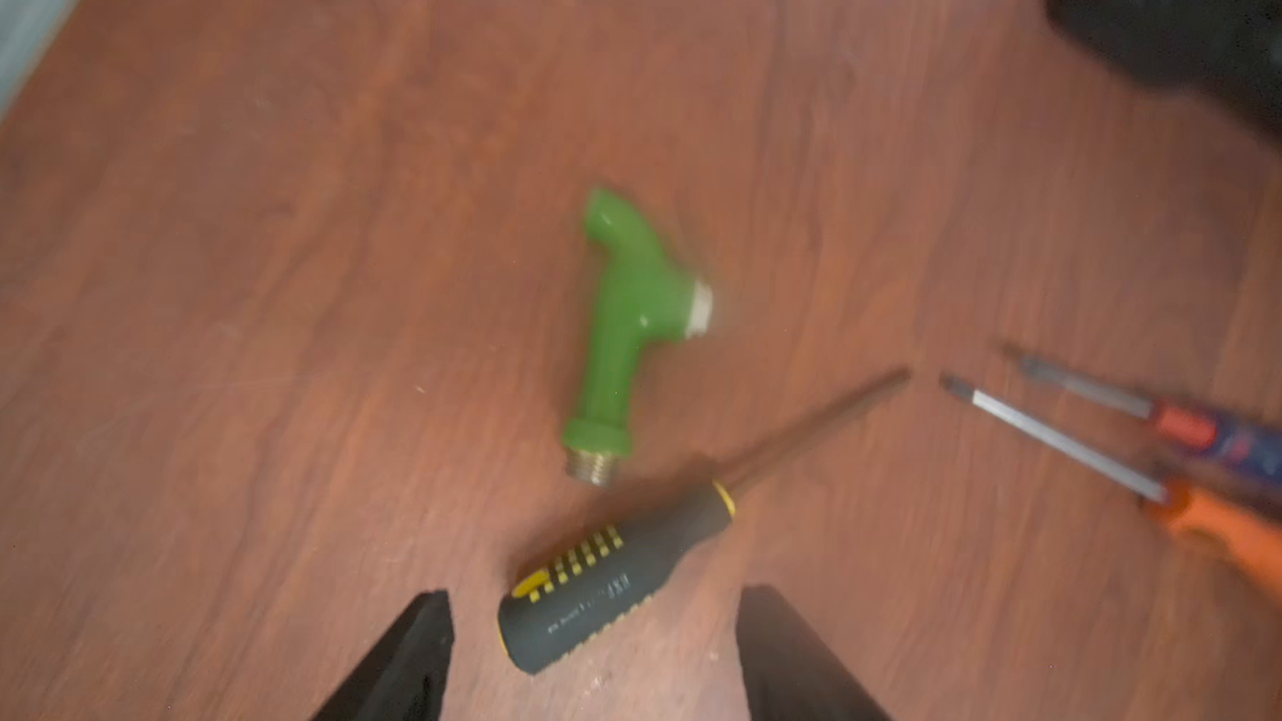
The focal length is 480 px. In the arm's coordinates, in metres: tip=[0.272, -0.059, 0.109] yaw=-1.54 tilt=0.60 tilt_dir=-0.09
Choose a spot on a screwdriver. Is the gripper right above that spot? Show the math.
Screwdriver: pixel (606, 576)
Going straight down, the gripper lands at: (580, 494)
Error right in the image ≈ 0.008 m
Error up in the image ≈ -0.022 m
Image right, in the arm's axes = (cos(yaw), sin(yaw)) = (cos(-1.54), sin(-1.54)) = (0.031, -1.000)
Image up, in the arm's axes = (-sin(yaw), cos(yaw)) = (1.000, 0.031)
Move = error right · image right + error up · image up = 0.008 · (0.031, -1.000) + (-0.022) · (1.000, 0.031) = (-0.022, -0.009) m
Target = tip + move = (0.272, -0.059) + (-0.022, -0.009) = (0.250, -0.068) m
Distance to move = √((-0.022)² + (-0.009)²) = 0.024 m
Lined up (within 0.02 m)? 0.024 ≥ 0.02, so no
